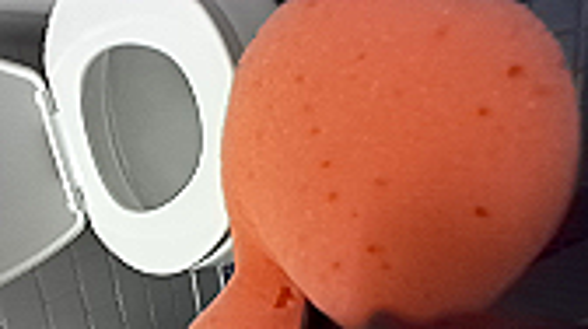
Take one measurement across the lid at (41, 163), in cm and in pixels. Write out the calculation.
True span ≈ 27.8 cm
Edges: (41, 260), (42, 85)
Span in the image = √((42 − 41)² + (260 − 85)²) = 175 px
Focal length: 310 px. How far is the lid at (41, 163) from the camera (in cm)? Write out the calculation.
Distance from the camera = focal length × true span / span in the image = 310 × 27.8 / 175 = 49.2 cm
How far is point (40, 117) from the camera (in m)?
0.491
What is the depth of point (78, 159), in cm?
48.6
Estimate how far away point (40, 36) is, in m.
0.678
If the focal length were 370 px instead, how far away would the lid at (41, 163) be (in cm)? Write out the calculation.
Distance from the camera = focal length × true span / span in the image = 370 × 27.8 / 175 = 58.8 cm
